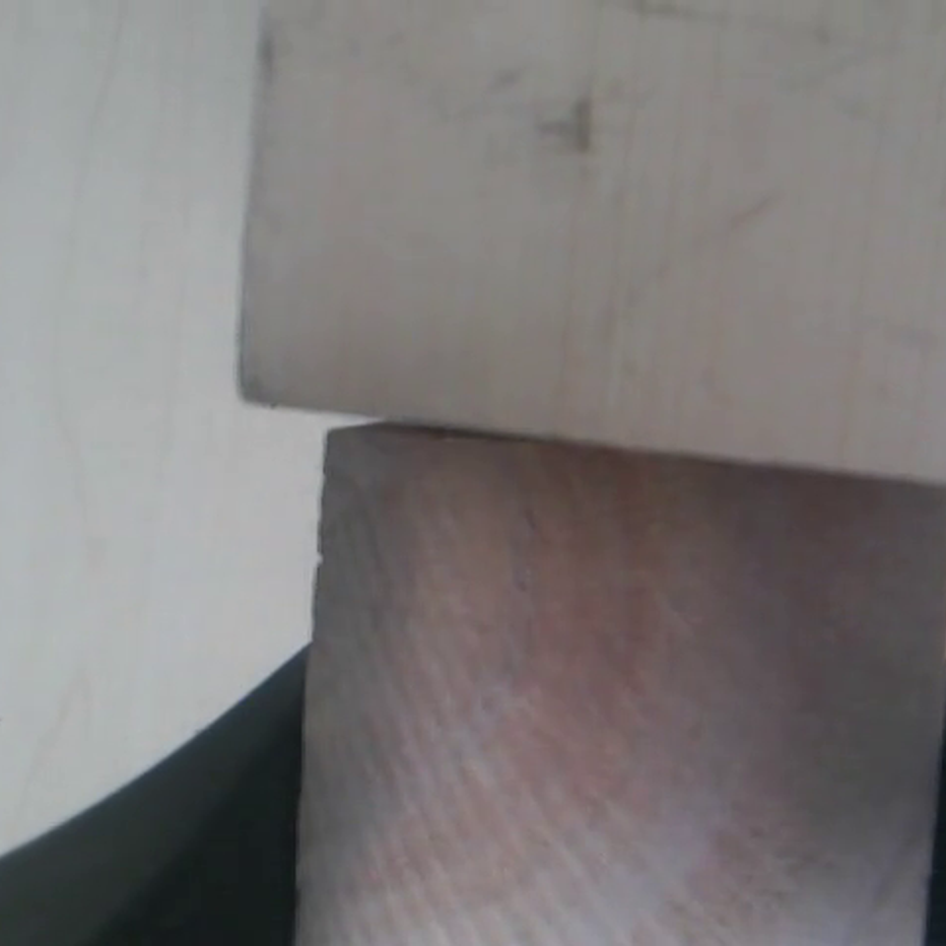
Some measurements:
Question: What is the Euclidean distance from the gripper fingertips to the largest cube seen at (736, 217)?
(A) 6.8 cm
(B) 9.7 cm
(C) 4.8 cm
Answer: (A)

